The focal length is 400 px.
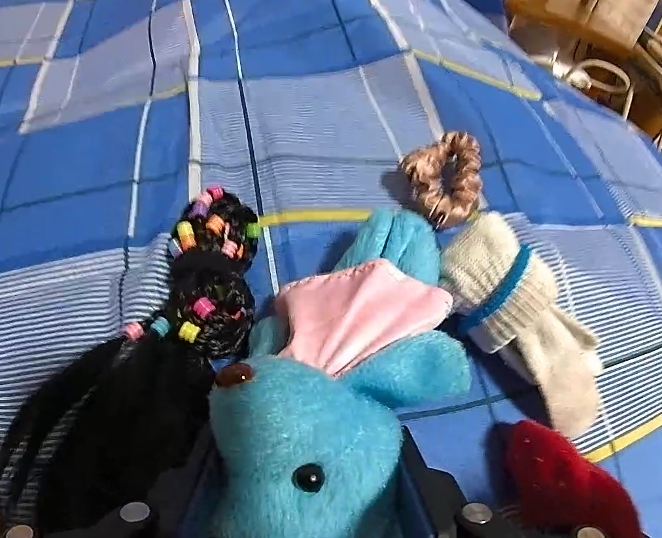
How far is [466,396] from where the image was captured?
17.8 cm

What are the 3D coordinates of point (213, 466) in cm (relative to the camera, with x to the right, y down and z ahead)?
(-2.9, 4.9, 8.9)

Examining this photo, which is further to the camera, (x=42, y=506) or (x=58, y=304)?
(x=58, y=304)

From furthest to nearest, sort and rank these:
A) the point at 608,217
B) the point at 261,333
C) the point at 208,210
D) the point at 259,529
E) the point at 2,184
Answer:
the point at 608,217, the point at 2,184, the point at 208,210, the point at 261,333, the point at 259,529

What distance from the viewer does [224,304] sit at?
0.493ft

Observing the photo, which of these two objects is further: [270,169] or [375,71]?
[375,71]

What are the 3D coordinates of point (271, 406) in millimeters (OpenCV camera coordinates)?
(-15, 34, 96)

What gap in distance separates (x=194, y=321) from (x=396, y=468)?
9.1 centimetres

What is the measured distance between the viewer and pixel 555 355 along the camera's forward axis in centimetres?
16.3

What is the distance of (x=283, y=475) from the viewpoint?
88 mm

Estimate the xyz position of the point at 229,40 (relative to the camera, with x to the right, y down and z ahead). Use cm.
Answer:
(-8.7, -21.2, 31.9)

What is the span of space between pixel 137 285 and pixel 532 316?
0.185 m

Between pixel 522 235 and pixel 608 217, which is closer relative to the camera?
pixel 522 235

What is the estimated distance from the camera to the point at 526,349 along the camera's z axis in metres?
0.166

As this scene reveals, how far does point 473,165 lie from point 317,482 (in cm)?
21.4

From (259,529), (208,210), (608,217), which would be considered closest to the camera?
(259,529)

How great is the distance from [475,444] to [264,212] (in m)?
0.159

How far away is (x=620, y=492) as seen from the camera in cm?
11.5

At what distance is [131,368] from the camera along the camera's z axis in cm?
12.9

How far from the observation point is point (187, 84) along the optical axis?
0.905ft

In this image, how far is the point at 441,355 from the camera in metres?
0.123

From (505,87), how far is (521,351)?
0.280 metres

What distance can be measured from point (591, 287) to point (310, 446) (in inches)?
8.96
